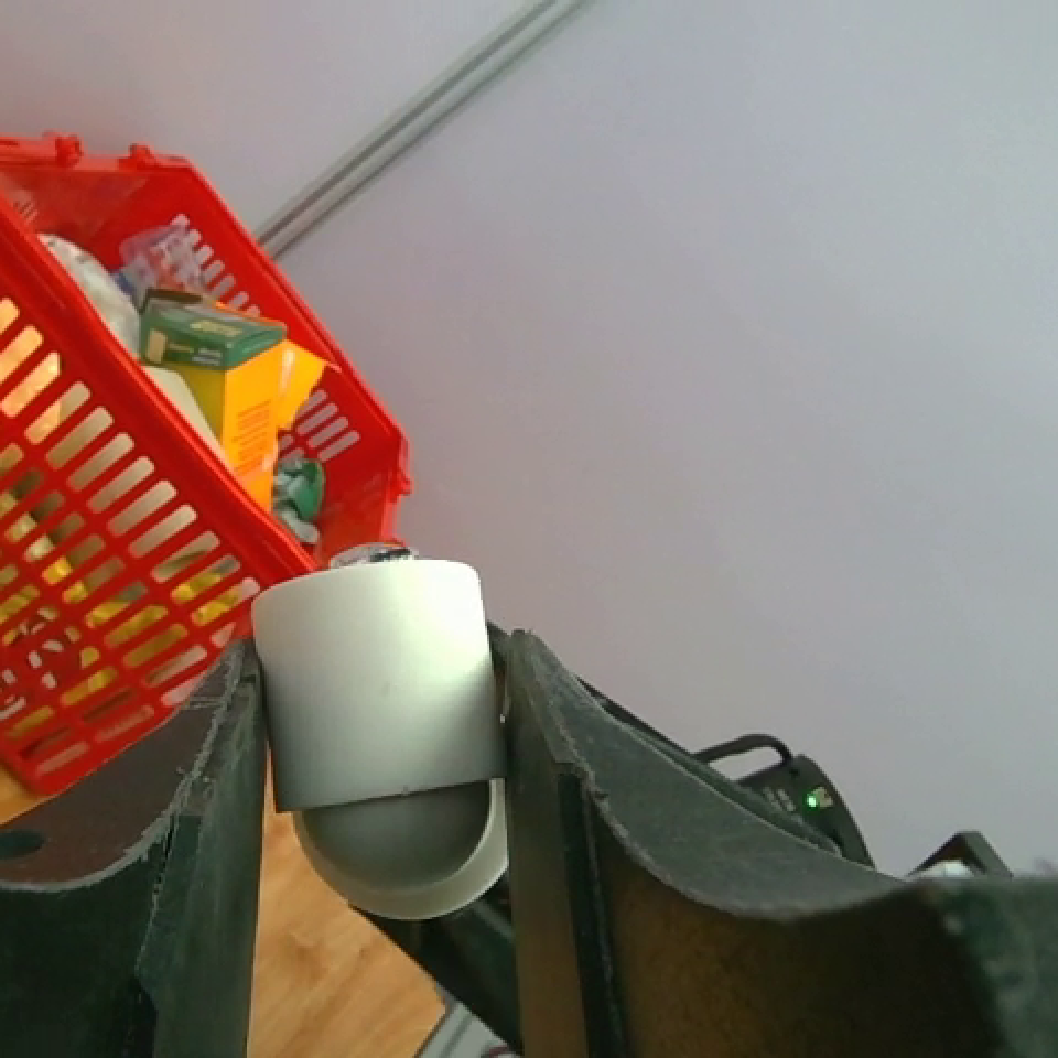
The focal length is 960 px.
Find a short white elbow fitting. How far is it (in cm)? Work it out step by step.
Pixel: (386, 743)
Edge pixels: (362, 565), (408, 917)
Size in the image = √((408 - 362)² + (917 - 565)²) = 355 px
Physical size ≈ 5.0 cm
Distance from the camera = focal length · physical size / size in the image = 960 · 5.0 / 355 = 13.5 cm
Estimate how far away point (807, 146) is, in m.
0.841
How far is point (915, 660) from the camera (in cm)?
78.4
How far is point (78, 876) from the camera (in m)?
0.062
